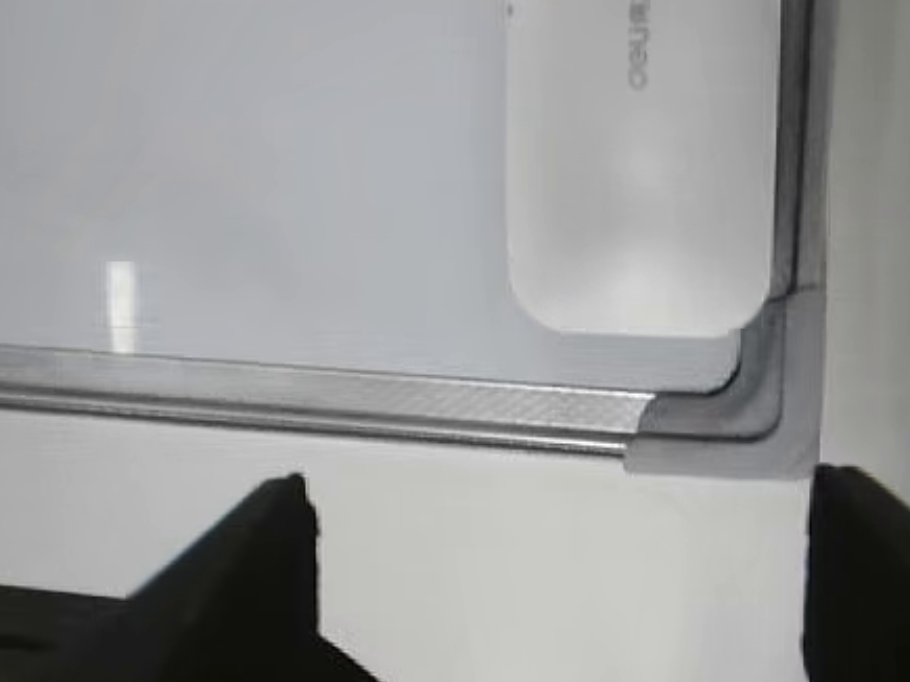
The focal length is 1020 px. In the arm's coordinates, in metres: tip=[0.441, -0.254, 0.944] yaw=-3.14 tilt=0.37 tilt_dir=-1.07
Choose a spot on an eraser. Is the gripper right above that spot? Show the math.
Eraser: pixel (639, 91)
Where the gripper would land: (647, 364)
Error right in the picture ≈ 0.000 m
Error up in the picture ≈ 0.066 m
Picture right, in the arm's axes = (cos(yaw), sin(yaw)) = (cos(-3.14), sin(-3.14)) = (-1.000, -0.002)
Picture up, in the arm's axes = (-sin(yaw), cos(yaw)) = (0.002, -1.000)
Move = error right × picture right + error up × picture up = 0.000 × (-1.000, -0.002) + 0.066 × (0.002, -1.000) = (0.000, -0.066) m
Target = tip + move = (0.441, -0.254) + (0.000, -0.066) = (0.441, -0.320) m
Length of the move = √(0.000² + (-0.066)²) = 0.066 m
Lined up (within 0.02 m)? 0.066 ≥ 0.02, so no
